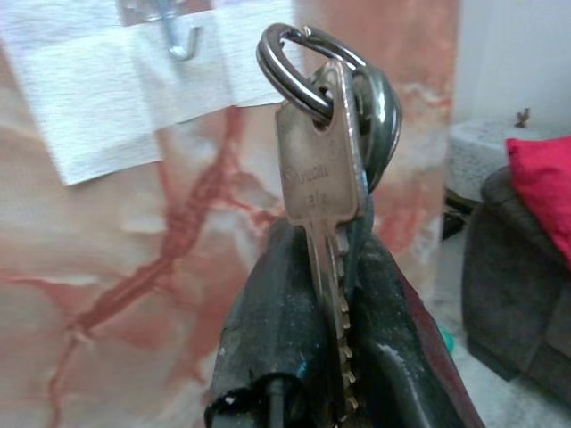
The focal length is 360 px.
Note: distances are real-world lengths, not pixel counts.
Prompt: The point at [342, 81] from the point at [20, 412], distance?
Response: It comes to 14 cm.

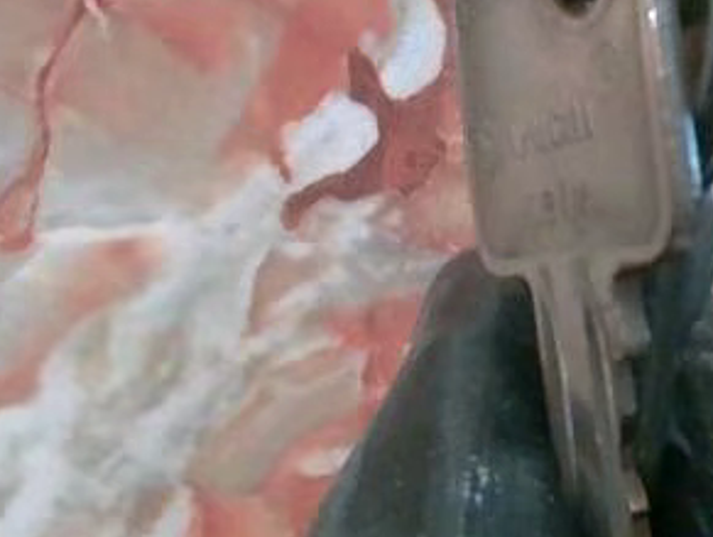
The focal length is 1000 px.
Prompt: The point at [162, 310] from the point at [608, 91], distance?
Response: It comes to 21 cm.

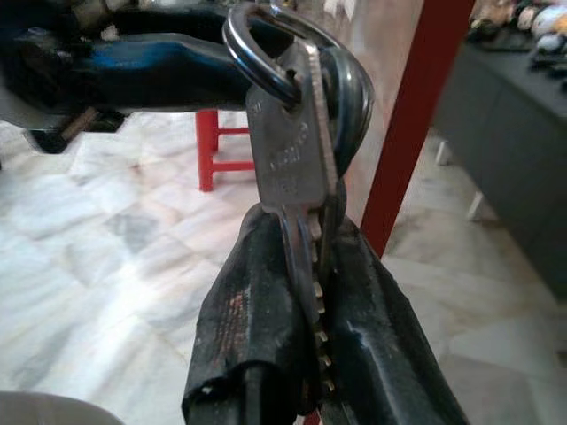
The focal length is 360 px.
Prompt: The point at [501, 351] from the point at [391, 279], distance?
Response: It comes to 103 cm.

